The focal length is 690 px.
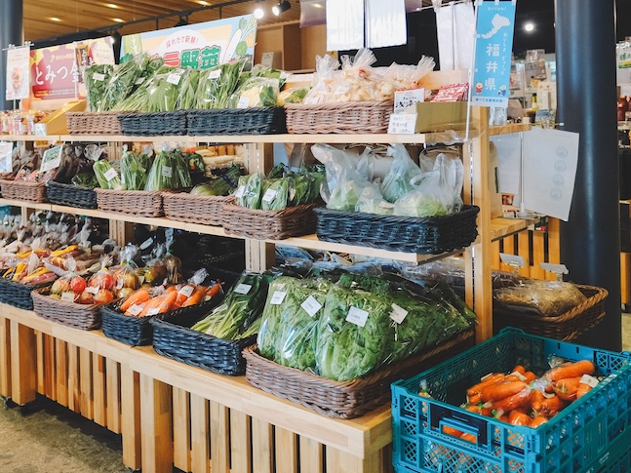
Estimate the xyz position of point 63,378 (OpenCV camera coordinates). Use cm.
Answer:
(-127, 72, 343)

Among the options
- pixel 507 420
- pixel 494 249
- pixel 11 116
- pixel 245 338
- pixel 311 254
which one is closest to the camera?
pixel 507 420

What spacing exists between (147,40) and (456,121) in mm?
2164

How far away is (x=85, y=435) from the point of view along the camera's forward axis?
3.31 meters

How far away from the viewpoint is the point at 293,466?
2379 millimetres

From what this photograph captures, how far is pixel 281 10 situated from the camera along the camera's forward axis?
9384 mm

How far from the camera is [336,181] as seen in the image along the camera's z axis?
249 cm

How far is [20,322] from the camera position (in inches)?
135

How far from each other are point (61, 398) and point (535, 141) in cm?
254

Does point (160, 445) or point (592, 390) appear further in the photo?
point (160, 445)

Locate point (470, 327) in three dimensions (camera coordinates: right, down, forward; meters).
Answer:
(0.54, 0.32, 2.48)

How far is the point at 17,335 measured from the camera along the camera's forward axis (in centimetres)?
349

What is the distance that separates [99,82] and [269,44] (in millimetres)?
940

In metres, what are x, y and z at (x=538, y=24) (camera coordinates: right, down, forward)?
(3.33, -3.17, 10.43)

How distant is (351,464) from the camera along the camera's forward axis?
213cm

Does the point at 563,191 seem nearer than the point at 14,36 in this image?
Yes

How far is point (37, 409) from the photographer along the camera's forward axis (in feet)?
11.8

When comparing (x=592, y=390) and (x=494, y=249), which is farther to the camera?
(x=494, y=249)

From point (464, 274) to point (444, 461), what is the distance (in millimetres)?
898

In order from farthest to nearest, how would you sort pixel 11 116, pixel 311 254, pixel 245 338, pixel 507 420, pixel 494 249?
pixel 494 249
pixel 11 116
pixel 311 254
pixel 245 338
pixel 507 420

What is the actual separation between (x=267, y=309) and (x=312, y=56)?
73.4 inches

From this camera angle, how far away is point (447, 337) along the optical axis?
93.3 inches

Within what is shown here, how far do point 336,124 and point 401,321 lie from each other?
2.31 feet
